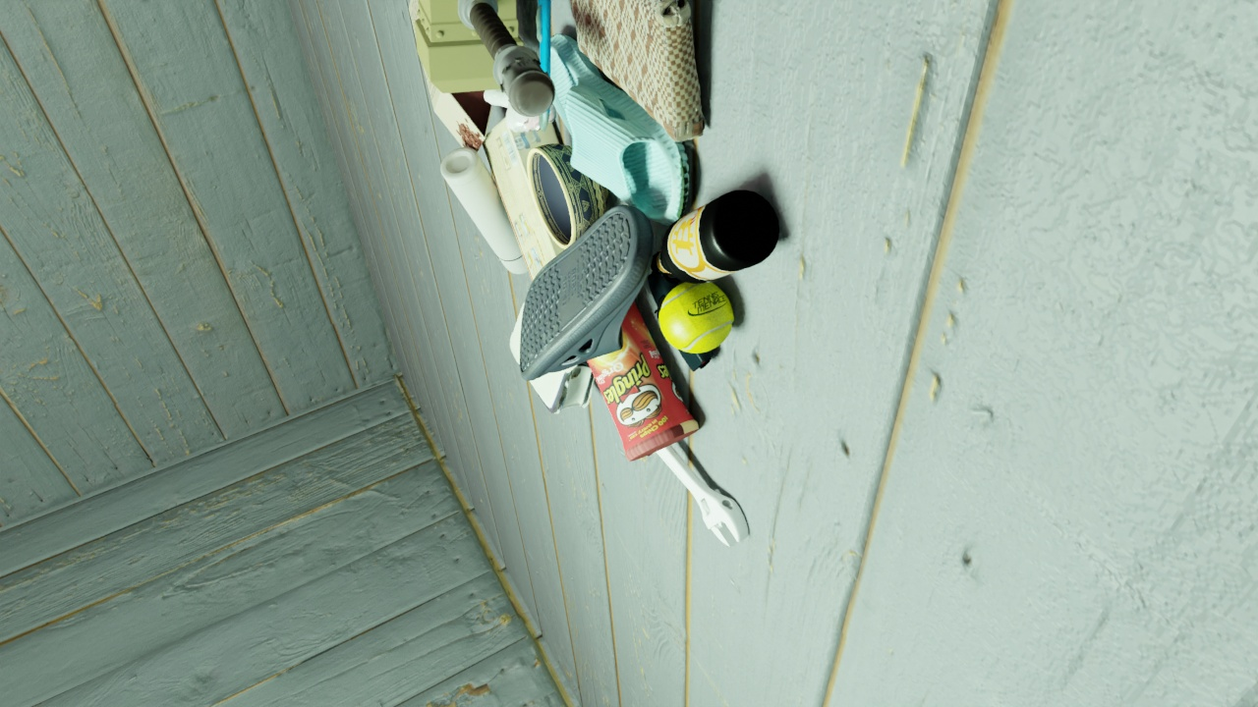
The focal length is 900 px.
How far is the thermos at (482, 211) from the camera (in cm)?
122.1
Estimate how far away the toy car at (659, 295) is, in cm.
88.9
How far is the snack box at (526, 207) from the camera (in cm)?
111.2
